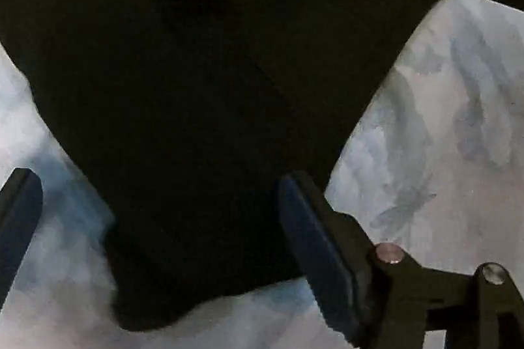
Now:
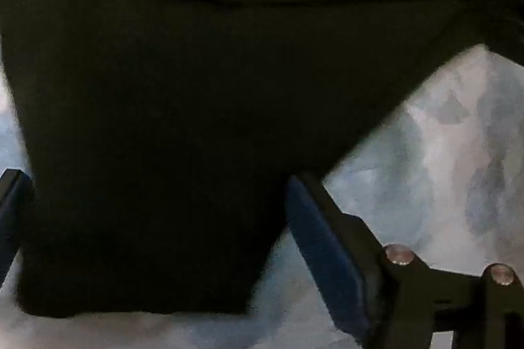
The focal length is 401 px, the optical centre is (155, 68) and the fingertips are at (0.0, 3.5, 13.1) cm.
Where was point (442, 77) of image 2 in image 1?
[419, 33]
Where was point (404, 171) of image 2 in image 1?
[404, 121]
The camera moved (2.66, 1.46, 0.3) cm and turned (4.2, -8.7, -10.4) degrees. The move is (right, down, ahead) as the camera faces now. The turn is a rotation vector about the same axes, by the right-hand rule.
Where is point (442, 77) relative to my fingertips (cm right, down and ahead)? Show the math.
Match in image 1: (419, 33)
Lens distortion: noticeable, but triangulation still works here
Without the rotation = (419, 33) rotated by (-4.2, 8.7, 10.4) degrees = (516, 120)
Disparity in x = 516 − 442 = 74 px
Pixels from centre = 516 − 155 = 361 px
Depth = (focal length × move right − pixels from centre × move ahead) / disparity = (401 × 2.66 − 361 × 0.3) / 74 = (1066.66 − 108.3) / 74 = 958.36 / 74 = 13.0 cm
Right of the camera ≈ 11.5 cm
Down from the camera ≈ 0.4 cm
Offset = (right, down, depth) − fingertips = (11.5, 0.4, 13.0) − (0.0, 3.5, 13.1) = (11.5, -3.1, -0.1) cm
Is that point where the fingertips would close? no
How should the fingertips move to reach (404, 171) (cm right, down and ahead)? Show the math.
Match in image 1: (404, 121)
Lens distortion: noticeable, but triangulation still works here
Without the rotation = (404, 121) rotated by (-4.2, 8.7, 10.4) degrees = (484, 216)
Disparity in x = 484 − 404 = 80 px
Pixels from centre = 484 − 155 = 329 px
Depth = (focal length × move right − pixels from centre × move ahead) / disparity = (401 × 2.66 − 329 × 0.3) / 80 = (1066.66 − 98.7) / 80 = 967.96 / 80 = 12.1 cm
Right of the camera ≈ 9.0 cm
Down from the camera ≈ 3.7 cm
Offset = (right, down, depth) − fingertips = (9.0, 3.7, 12.1) − (0.0, 3.5, 13.1) = (9.0, 0.2, -1.0) cm
Is that point where the fingertips would close? no
